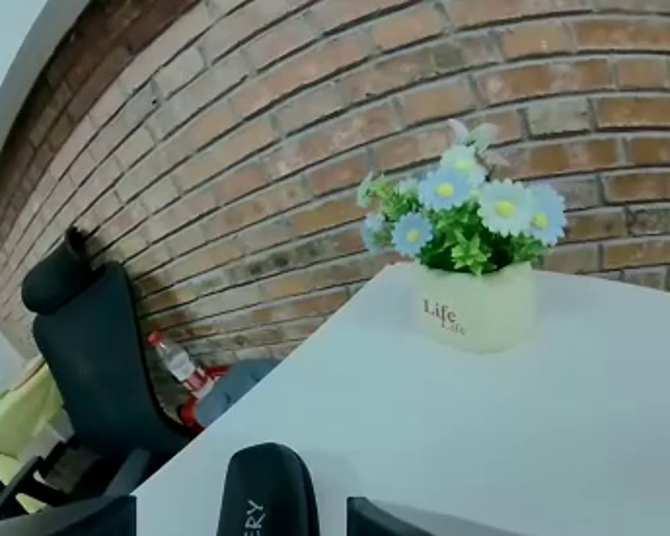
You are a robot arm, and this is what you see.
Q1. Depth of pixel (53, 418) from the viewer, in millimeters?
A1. approx. 722 mm

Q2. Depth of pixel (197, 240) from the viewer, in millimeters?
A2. approx. 636 mm

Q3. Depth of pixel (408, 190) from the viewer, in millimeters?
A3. approx. 338 mm

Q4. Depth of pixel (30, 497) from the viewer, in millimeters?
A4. approx. 463 mm

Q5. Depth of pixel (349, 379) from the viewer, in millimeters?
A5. approx. 303 mm

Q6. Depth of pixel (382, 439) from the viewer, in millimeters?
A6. approx. 223 mm

